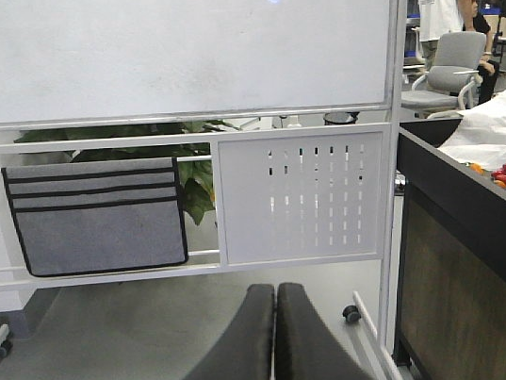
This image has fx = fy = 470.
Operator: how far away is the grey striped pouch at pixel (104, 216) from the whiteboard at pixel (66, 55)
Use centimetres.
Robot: I get 38.2 cm.
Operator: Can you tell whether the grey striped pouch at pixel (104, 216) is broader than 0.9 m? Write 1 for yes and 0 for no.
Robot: 0
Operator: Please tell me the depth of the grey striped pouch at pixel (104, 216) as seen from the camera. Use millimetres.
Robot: The grey striped pouch at pixel (104, 216) sits about 1158 mm away.
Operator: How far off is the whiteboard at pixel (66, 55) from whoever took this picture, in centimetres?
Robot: Roughly 103.2 cm.
